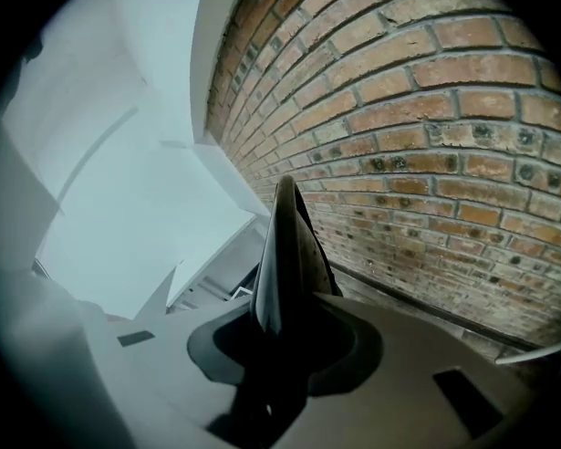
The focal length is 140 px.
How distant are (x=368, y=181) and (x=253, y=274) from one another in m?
1.50

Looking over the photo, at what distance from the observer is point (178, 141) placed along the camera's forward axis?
0.87 metres

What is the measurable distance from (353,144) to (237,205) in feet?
3.47

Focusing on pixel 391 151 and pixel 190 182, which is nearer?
pixel 391 151

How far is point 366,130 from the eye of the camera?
24.7 centimetres

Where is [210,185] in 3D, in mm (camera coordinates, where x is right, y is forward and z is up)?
(-585, 1061, 321)

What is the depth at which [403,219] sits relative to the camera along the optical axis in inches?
12.74

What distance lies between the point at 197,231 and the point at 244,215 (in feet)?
1.70

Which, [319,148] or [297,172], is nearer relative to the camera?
[319,148]

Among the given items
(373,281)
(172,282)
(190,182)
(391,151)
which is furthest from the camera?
(190,182)

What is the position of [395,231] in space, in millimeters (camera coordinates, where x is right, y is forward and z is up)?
(383, 377, -23)

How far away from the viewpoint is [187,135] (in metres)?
0.81

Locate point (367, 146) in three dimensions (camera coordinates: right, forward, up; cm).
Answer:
(20.9, 27.4, 19.1)

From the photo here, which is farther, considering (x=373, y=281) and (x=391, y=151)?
(x=373, y=281)

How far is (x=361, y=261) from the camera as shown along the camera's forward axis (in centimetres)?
68.3

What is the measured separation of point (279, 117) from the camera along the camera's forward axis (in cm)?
39.9

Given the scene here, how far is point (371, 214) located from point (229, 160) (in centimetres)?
110.2

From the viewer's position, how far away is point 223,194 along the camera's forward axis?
1123mm

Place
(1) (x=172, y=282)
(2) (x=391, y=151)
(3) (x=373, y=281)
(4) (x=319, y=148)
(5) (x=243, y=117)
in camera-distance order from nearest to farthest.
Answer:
(2) (x=391, y=151) → (4) (x=319, y=148) → (5) (x=243, y=117) → (3) (x=373, y=281) → (1) (x=172, y=282)

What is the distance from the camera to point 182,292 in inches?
26.83

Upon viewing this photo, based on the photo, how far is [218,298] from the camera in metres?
1.33

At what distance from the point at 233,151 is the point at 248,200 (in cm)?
45.4

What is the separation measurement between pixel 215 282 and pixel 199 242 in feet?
1.66
